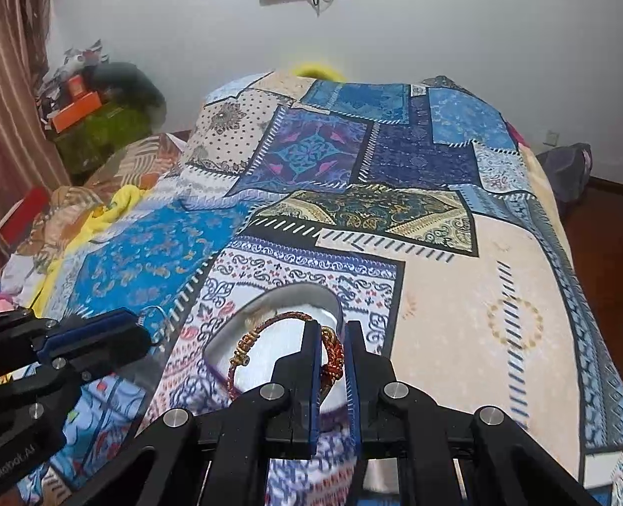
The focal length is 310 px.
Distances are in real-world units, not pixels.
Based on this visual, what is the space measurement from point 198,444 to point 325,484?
119 mm

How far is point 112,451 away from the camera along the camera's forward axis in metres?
0.163

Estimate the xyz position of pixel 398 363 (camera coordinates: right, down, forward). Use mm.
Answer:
(61, 78, 203)

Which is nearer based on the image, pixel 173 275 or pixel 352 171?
pixel 173 275

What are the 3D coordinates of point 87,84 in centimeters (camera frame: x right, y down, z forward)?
(-112.9, -83.6, 105.7)

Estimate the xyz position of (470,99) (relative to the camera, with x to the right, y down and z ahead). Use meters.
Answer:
(0.365, -0.360, 0.584)

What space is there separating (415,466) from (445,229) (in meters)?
0.283

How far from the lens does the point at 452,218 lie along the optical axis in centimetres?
31.4

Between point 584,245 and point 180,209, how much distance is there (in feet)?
4.925

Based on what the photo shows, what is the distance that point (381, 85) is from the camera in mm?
730

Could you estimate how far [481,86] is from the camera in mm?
1102

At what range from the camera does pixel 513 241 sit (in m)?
0.285

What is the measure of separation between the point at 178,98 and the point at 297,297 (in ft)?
5.606

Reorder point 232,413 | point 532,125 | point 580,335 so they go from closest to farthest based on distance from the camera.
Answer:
point 232,413 < point 580,335 < point 532,125

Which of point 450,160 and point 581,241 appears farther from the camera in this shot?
point 581,241

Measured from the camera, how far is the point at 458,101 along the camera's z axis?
0.576 metres

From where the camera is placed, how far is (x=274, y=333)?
0.175 metres

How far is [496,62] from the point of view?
99.4 centimetres

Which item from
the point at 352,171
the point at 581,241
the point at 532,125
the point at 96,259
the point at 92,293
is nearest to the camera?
the point at 92,293

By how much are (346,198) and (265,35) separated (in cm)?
126.5

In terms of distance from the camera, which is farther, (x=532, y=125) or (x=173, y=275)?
(x=532, y=125)

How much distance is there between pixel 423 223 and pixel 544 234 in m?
0.202

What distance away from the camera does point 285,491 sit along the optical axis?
0.137 meters
